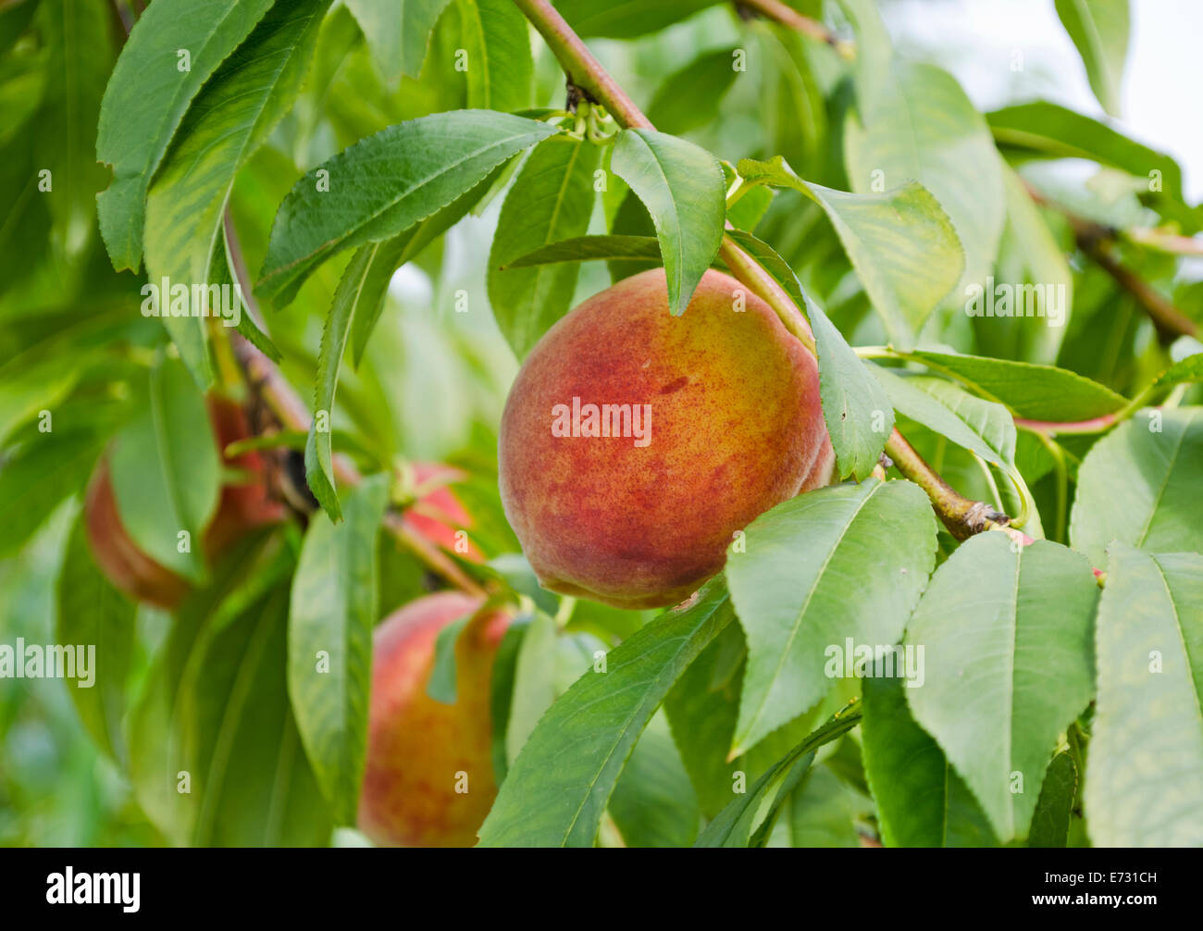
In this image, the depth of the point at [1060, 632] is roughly 0.30 metres.
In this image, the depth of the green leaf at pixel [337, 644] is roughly 0.42 metres.
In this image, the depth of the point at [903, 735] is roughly 0.32 metres.
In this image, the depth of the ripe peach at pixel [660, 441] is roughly 0.33 metres.
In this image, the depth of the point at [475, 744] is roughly 0.47 metres.
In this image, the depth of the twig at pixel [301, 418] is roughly 0.51 metres.
